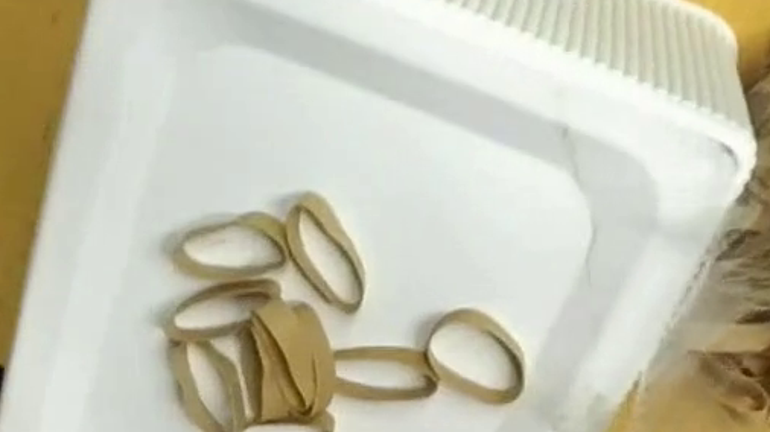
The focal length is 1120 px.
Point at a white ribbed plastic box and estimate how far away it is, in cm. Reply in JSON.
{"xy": [423, 139], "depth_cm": 44.7}
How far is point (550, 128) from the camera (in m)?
0.432
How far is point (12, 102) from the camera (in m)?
0.639
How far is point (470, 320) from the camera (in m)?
0.478
